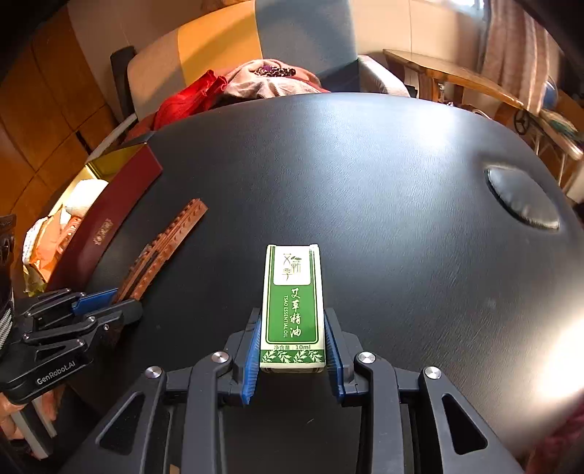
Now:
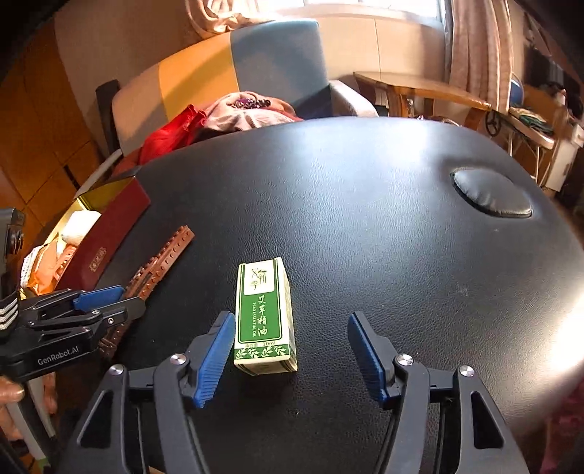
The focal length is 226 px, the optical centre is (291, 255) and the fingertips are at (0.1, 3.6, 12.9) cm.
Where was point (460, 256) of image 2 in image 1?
[491, 264]
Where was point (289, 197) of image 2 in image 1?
[311, 175]
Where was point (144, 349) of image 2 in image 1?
[150, 335]
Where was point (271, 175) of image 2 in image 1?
[293, 150]
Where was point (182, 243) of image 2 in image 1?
[193, 217]
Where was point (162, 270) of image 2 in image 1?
[170, 248]
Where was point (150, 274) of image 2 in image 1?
[157, 253]
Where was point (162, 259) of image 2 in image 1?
[171, 236]
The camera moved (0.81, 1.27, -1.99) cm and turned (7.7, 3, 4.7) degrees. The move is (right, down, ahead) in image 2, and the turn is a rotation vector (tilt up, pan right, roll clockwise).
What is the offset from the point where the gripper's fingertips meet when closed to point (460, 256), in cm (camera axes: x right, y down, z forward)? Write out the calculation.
In image 1: (491, 264)
Lens distortion: too large to triangulate
Estimated depth ≈ 16.6 cm
Right of the camera ≈ 15.8 cm
Down from the camera ≈ 0.1 cm
Offset = (right, down, depth) − fingertips = (15.8, 0.1, 16.6) − (0.1, 3.6, 12.9) = (15.7, -3.5, 3.7) cm
If I closed now, would that point be between the fingertips? no
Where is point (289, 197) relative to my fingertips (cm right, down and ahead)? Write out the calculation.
In image 1: (311, 175)
Lens distortion: too large to triangulate
Estimated depth ≈ 25.1 cm
Right of the camera ≈ -0.2 cm
Down from the camera ≈ -6.6 cm
Offset = (right, down, depth) − fingertips = (-0.2, -6.6, 25.1) − (0.1, 3.6, 12.9) = (-0.3, -10.2, 12.2) cm
If I closed now, would that point be between the fingertips? no
